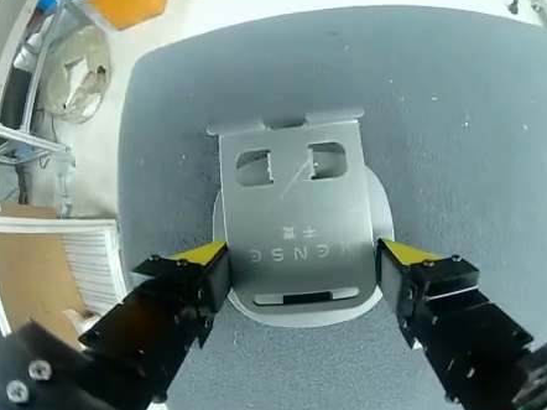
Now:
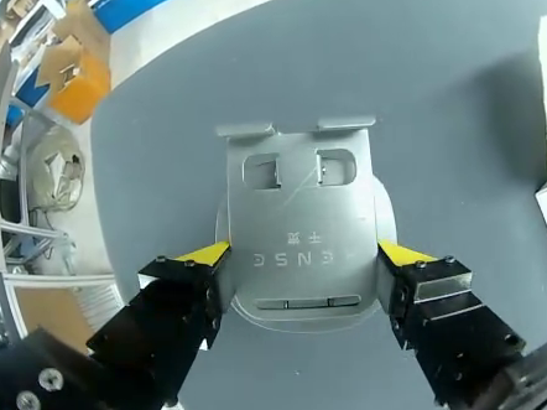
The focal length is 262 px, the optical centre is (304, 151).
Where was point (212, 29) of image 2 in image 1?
[467, 16]
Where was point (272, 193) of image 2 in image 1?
moved
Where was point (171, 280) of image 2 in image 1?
on the gripper
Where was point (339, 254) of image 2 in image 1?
moved
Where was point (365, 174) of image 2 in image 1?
moved
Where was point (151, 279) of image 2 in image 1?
on the gripper
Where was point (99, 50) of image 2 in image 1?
out of view
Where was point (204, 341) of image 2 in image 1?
on the gripper
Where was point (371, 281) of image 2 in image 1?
on the gripper
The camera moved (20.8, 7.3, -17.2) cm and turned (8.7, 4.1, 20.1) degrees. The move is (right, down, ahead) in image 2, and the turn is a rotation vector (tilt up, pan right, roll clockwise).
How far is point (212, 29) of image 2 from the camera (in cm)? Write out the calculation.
Same point in image 1: (467, 16)
Lens distortion: too large to triangulate
Estimated depth ≈ 33.9 cm
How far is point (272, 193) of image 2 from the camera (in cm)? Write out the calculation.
Same point in image 1: it moved, so can't triangulate
Estimated depth ≈ 11.0 cm
